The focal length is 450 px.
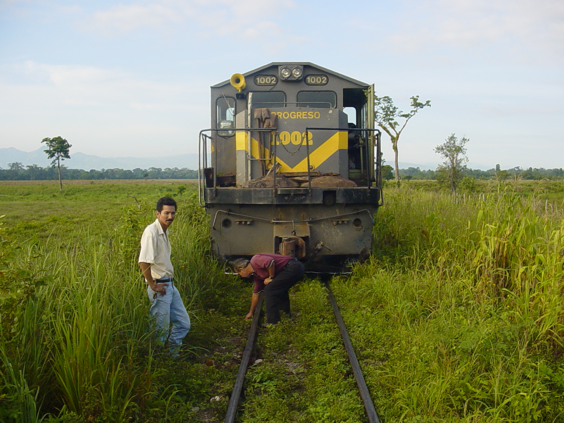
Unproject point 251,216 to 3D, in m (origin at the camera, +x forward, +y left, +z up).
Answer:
(6.89, 0.47, -0.08)

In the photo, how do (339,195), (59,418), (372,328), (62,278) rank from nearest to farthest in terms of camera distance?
(59,418) < (62,278) < (372,328) < (339,195)

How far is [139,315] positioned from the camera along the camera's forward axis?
14.4 feet

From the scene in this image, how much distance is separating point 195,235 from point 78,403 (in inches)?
183

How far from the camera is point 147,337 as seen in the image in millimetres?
4293

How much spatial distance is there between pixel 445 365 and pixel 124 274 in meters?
3.35

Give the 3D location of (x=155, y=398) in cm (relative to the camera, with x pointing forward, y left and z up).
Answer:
(363, 103, -152)

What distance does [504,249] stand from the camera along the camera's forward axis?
5438 millimetres

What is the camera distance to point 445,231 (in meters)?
7.09

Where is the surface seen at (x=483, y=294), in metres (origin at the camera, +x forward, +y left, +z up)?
(5.15, -2.31, -0.96)

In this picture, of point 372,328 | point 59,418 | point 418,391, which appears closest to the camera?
point 59,418

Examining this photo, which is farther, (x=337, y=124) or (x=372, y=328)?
(x=337, y=124)

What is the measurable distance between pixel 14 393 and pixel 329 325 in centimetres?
338

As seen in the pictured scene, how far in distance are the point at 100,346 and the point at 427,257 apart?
17.3 ft

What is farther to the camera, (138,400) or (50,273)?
(50,273)

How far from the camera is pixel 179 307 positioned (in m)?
4.72

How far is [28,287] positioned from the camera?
3.37 m

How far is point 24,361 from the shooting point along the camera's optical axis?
3172 millimetres

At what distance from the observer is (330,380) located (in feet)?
13.1

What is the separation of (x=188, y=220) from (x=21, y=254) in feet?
15.4

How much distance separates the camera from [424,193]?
1392 cm

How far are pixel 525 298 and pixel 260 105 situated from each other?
5234 mm
